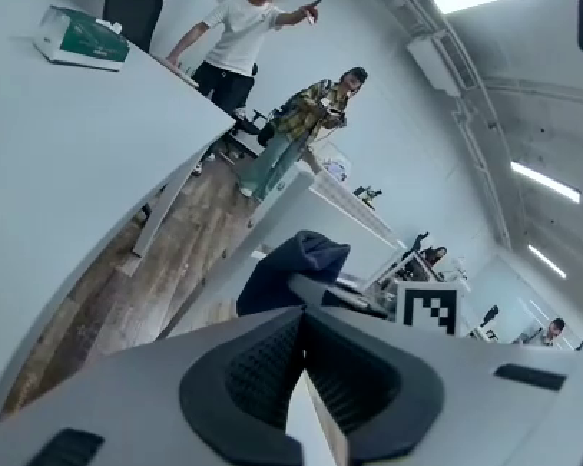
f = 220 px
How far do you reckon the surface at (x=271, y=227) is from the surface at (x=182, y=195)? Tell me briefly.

Approximately 1.4 meters.

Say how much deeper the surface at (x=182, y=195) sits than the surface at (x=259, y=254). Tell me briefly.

About 1.1 meters further away.

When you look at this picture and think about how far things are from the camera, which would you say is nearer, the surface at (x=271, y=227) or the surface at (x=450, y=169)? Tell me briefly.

The surface at (x=271, y=227), I think.

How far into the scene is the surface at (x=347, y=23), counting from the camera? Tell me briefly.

Looks like 2.1 meters.

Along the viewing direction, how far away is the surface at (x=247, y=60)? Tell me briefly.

1.3 meters from the camera.

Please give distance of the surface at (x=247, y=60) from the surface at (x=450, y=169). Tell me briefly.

Approximately 4.0 meters.

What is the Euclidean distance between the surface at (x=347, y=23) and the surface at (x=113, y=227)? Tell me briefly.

It comes to 3.5 meters.

